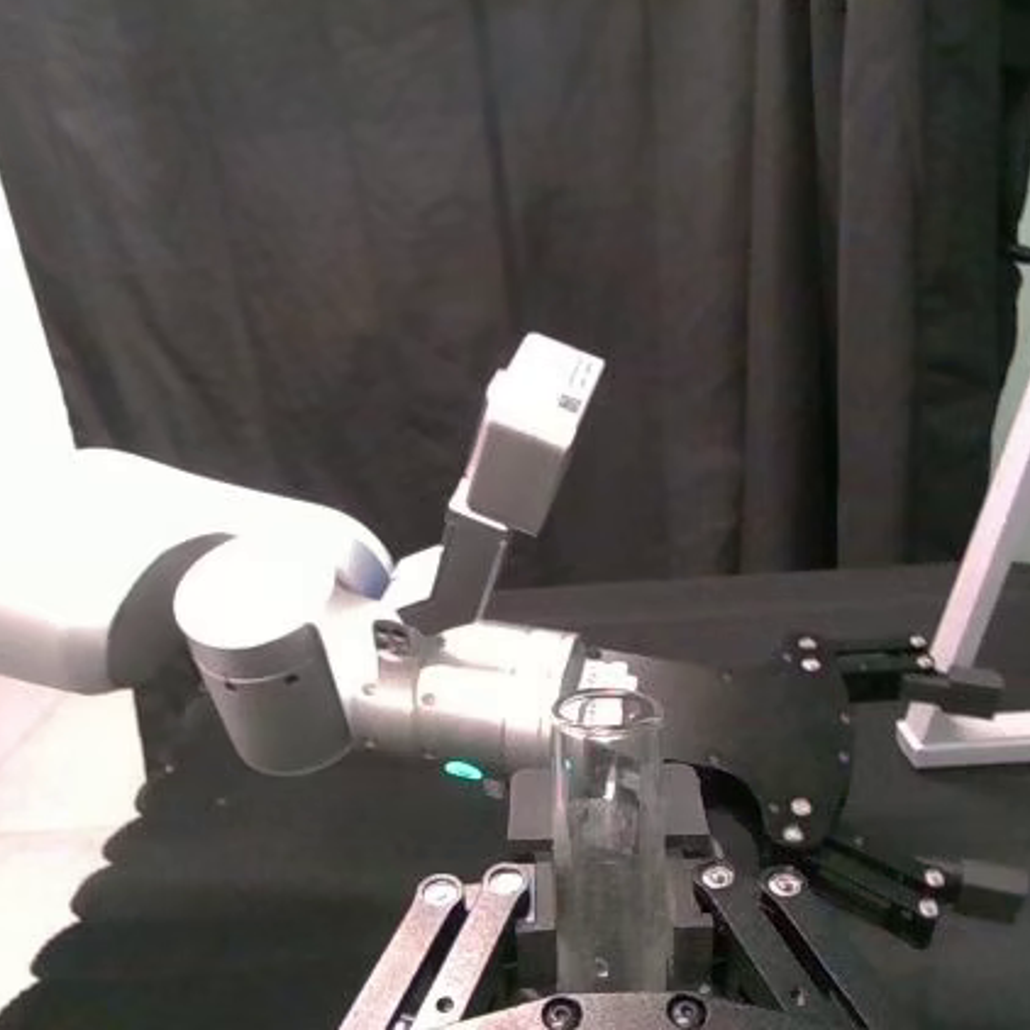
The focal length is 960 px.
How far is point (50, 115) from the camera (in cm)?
120.8
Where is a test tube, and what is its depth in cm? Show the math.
Position in the image: (611, 828)
Edges: (554, 841), (661, 839)
Size in pixels = √((661 - 554)² + (841 - 839)²) = 107 px
True size ≈ 1.6 cm
Depth = focal length · true size / size in pixels = 960 · 1.6 / 107 = 14.4 cm
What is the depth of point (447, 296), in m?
1.169
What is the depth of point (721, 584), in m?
0.705
